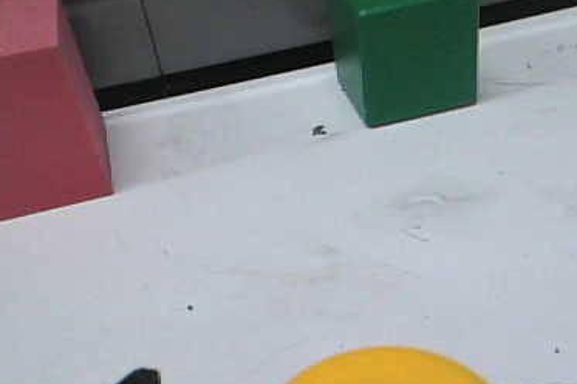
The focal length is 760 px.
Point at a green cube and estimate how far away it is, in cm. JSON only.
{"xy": [406, 11], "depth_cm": 28.1}
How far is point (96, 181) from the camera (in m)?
0.282
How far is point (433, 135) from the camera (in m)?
0.301
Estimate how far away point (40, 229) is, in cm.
27.4
